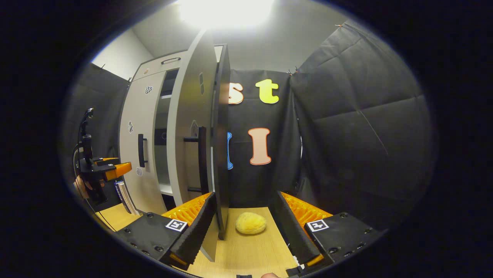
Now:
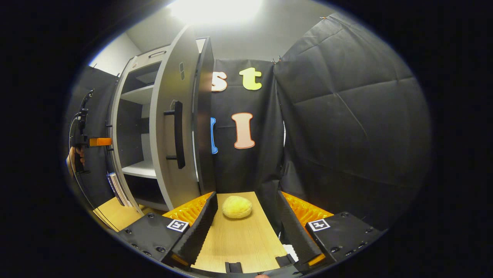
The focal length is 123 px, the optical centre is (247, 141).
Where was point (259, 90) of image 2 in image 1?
[276, 104]
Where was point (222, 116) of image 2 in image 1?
[238, 130]
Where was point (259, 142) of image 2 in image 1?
[275, 158]
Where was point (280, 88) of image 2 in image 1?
[298, 102]
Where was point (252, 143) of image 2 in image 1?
[269, 159]
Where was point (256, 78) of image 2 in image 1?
[273, 90]
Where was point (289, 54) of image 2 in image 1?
[306, 65]
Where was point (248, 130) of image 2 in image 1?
[265, 146]
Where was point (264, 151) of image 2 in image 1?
[280, 168]
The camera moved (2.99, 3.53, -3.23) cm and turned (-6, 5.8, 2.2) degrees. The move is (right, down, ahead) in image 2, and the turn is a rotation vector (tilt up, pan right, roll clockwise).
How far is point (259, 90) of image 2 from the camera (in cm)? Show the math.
In image 1: (276, 104)
Lens distortion: too large to triangulate
Depth by eye ≈ 97.3 cm
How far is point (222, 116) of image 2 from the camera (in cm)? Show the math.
In image 1: (238, 130)
Lens distortion: too large to triangulate
Depth by eye ≈ 90.7 cm
